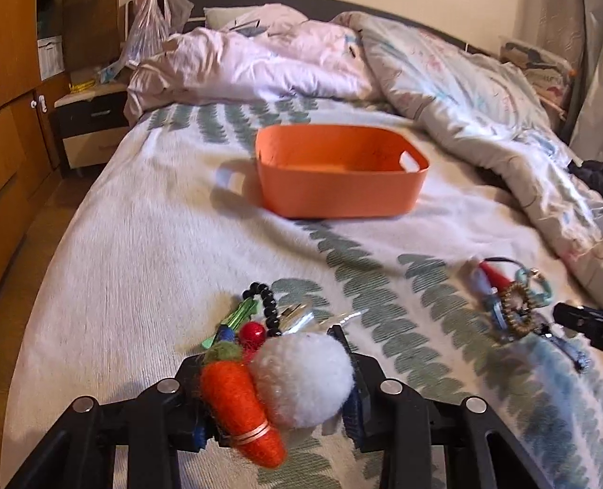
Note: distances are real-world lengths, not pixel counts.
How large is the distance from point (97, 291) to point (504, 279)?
387mm

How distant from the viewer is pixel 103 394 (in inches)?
5.64

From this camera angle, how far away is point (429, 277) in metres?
0.267

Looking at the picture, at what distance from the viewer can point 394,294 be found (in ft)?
0.844

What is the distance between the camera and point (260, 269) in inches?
10.13

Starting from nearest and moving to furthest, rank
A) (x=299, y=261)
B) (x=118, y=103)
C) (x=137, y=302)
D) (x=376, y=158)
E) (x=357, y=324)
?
(x=137, y=302) → (x=357, y=324) → (x=299, y=261) → (x=376, y=158) → (x=118, y=103)

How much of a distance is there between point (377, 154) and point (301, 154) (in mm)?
114

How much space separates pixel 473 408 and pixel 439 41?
180.0 centimetres

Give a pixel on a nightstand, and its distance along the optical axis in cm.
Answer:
[89,127], 97.9 cm

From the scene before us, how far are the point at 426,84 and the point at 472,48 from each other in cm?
127.9

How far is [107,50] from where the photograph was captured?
97.6cm

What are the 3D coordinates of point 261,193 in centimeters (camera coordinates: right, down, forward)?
(-4.7, -6.2, 34.3)

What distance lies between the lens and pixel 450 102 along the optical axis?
2.634 ft

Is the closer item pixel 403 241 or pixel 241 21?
pixel 403 241

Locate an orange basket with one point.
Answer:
(340, 169)

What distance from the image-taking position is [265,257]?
271 millimetres

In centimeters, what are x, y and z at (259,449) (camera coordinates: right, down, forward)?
(-1.0, 5.7, 6.6)

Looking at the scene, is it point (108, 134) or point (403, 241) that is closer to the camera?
point (403, 241)

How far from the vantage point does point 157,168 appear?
1.222 feet

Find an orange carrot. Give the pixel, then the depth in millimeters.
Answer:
(243, 412), 69 millimeters

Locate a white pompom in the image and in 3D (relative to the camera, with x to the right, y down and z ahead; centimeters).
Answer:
(304,379), at (0.1, 3.7, 7.5)
